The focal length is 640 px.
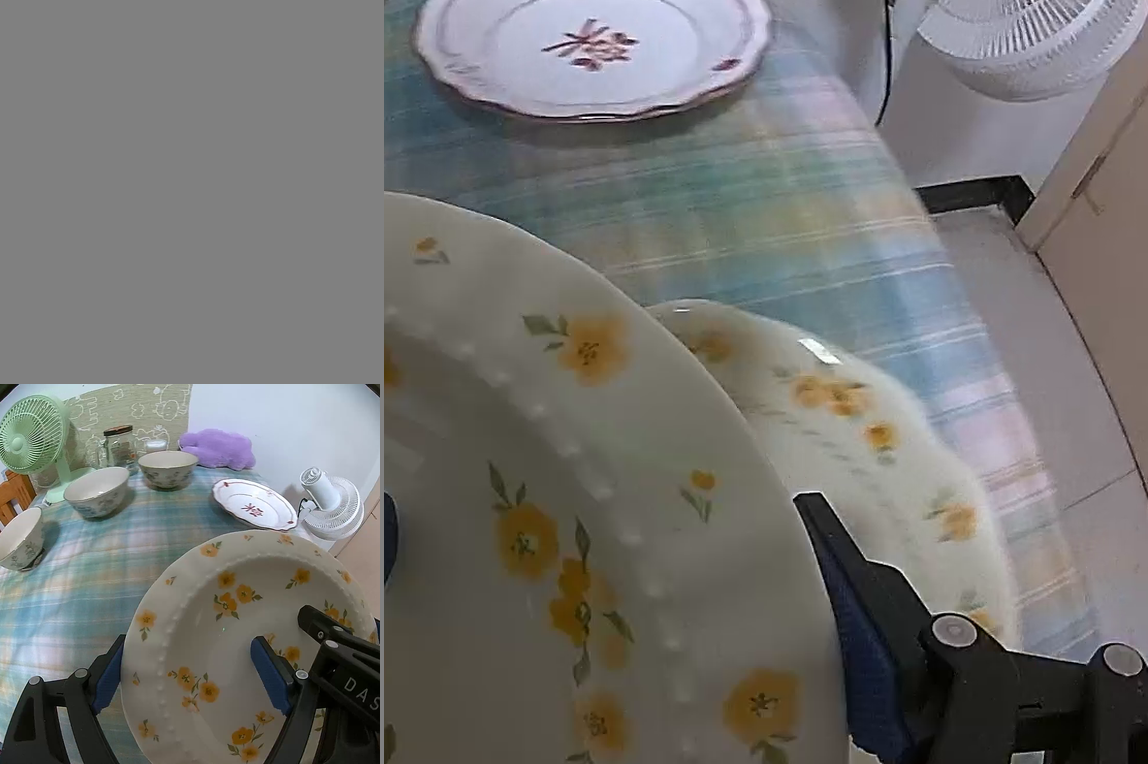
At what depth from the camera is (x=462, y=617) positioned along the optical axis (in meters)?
0.10

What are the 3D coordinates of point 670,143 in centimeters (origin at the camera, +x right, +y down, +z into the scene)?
(-4.0, -10.7, 27.1)

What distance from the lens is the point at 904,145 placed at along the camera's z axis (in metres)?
1.03

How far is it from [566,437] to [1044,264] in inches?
53.69

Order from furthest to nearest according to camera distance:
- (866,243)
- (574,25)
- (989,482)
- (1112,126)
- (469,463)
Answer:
(1112,126) → (574,25) → (866,243) → (989,482) → (469,463)

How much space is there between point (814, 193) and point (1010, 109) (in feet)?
3.10

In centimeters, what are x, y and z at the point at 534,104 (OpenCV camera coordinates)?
(-9.0, -11.4, 23.0)

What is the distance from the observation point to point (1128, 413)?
113.5 centimetres

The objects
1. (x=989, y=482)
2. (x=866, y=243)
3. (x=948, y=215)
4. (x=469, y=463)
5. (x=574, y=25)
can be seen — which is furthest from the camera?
(x=948, y=215)

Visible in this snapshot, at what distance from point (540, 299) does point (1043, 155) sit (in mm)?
1302

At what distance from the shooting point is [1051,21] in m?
0.45

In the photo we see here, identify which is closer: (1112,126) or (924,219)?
(924,219)

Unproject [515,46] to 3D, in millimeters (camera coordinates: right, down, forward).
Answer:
(-121, -175, 277)

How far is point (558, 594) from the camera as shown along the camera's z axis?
102 millimetres

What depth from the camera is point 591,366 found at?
0.10m

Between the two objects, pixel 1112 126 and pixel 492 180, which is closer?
pixel 492 180

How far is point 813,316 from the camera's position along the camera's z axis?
24.7cm

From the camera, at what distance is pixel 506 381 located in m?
0.10

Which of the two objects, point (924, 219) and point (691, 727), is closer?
point (691, 727)

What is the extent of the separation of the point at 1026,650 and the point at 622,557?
0.18 meters

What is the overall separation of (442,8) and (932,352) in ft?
0.94

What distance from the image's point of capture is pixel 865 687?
83 millimetres

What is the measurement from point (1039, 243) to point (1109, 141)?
30.2 centimetres
